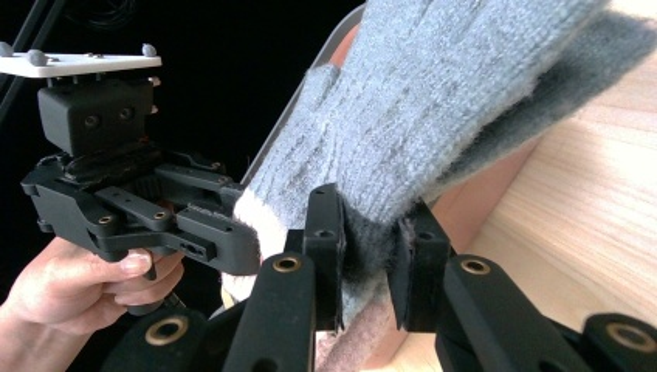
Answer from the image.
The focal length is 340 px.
Prompt: closest to cam between the grey knit at pixel [433, 123] and the spot at [518, 194]?
a) the grey knit at pixel [433, 123]
b) the spot at [518, 194]
Response: a) the grey knit at pixel [433, 123]

Prompt: closest to cam between the spot at [564, 307] and the spot at [611, 51]?
a) the spot at [611, 51]
b) the spot at [564, 307]
Response: a) the spot at [611, 51]

Prompt: closest to cam between the spot at [236, 203] and the spot at [175, 188]?
a) the spot at [236, 203]
b) the spot at [175, 188]
Response: a) the spot at [236, 203]

Prompt: closest to cam between the spot at [402, 303] and the spot at [569, 264]?
a) the spot at [569, 264]
b) the spot at [402, 303]
Response: b) the spot at [402, 303]

Prompt: Give an estimate of the distance between the grey knit at pixel [433, 123] and the spot at [569, 264].
a) 0.169 metres
b) 0.357 metres
c) 0.756 metres
Response: a) 0.169 metres

Prompt: Please give distance of the spot at [518, 194] from the spot at [564, 307].
a) 0.042 metres
b) 0.075 metres
Response: b) 0.075 metres

Prompt: Distance of the spot at [236, 203] relative to the spot at [402, 303]?
a) 0.074 metres
b) 0.111 metres
Response: b) 0.111 metres

